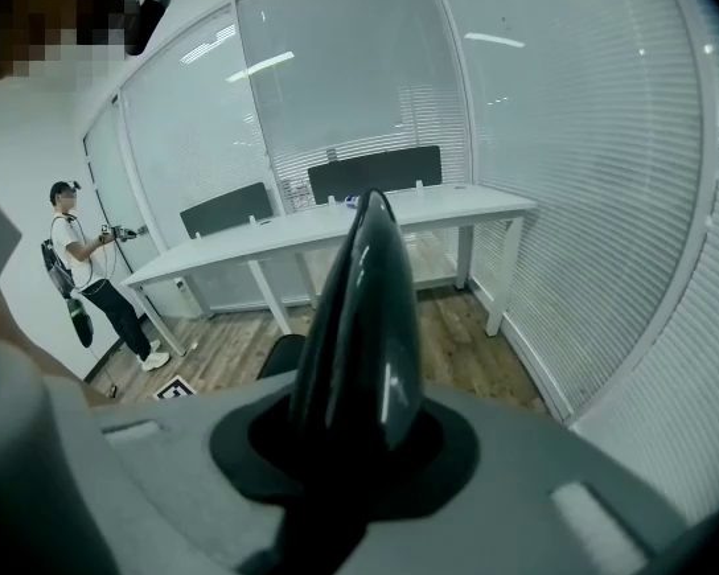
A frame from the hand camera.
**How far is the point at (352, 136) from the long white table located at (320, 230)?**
Looks like 69.4 centimeters.

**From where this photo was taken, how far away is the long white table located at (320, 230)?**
Estimated at 72.0 centimeters.

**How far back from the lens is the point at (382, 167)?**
Depth: 102.6 centimeters.

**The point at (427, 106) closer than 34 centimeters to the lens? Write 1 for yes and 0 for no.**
0

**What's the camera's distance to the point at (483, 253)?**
Close to 120.9 centimeters.

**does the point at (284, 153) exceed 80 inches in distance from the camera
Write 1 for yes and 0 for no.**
0

